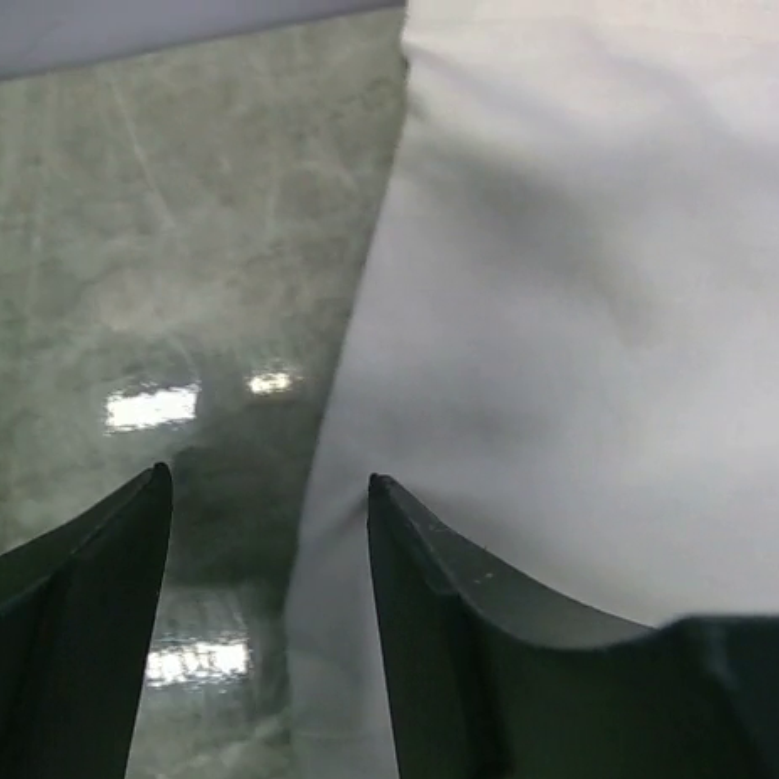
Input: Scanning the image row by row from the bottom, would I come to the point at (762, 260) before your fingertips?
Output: no
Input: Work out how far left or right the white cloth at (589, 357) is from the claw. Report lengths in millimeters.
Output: right: 73
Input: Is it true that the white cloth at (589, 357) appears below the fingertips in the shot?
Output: no
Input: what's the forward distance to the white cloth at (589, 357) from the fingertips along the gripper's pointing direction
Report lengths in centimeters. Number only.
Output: 2.4
